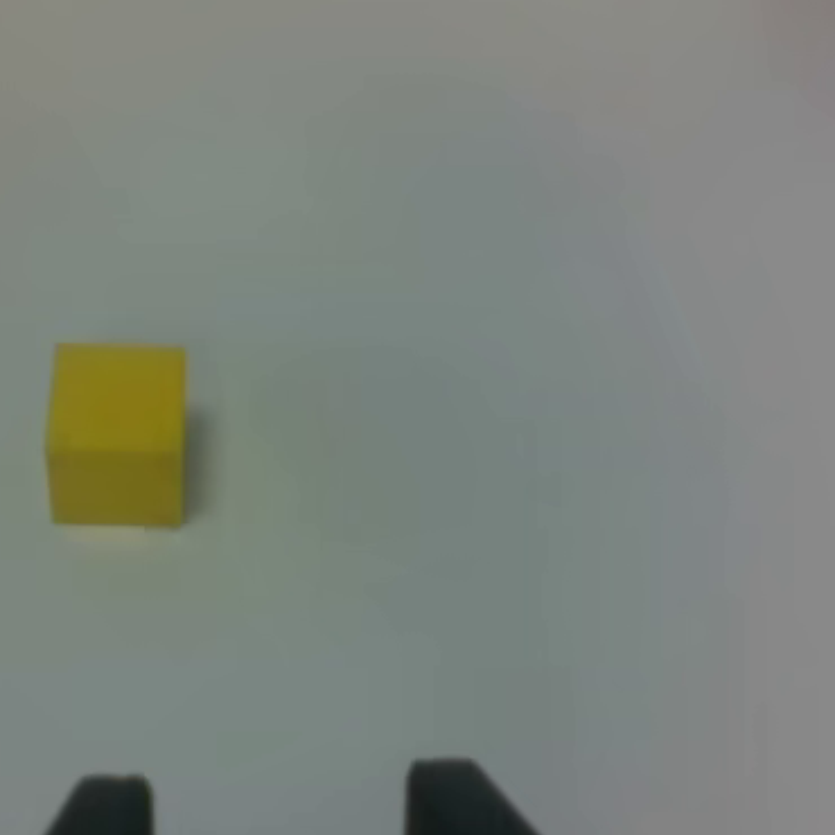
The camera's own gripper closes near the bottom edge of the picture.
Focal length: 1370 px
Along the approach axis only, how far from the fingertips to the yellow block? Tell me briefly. 27.1 cm forward.
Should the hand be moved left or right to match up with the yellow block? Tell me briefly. Confirmed: left.
